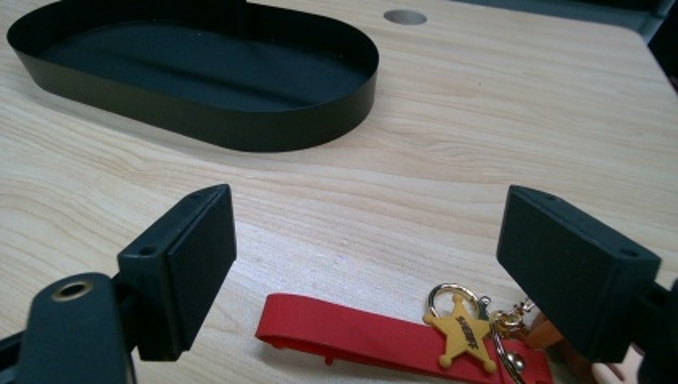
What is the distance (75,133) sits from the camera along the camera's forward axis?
22.4cm

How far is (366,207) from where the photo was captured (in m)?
0.188

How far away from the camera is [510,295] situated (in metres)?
0.154

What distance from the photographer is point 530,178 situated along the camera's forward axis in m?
0.209

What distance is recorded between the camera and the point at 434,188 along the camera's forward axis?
0.200 metres

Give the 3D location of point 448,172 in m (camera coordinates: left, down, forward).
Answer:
(-0.067, -0.012, 0.210)

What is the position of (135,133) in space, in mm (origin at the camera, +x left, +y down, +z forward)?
(133, -38, 226)

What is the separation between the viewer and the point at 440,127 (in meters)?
0.244

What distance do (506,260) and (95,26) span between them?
409 mm

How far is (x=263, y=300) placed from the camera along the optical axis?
0.485 ft

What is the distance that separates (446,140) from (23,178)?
0.835ft

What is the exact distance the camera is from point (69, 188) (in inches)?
7.49

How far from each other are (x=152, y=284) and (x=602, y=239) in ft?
0.284

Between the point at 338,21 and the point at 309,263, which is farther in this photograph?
the point at 338,21

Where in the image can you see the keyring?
[384, 336]

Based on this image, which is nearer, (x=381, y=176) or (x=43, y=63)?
(x=381, y=176)

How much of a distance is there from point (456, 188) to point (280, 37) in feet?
0.727

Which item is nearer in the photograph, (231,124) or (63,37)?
(231,124)
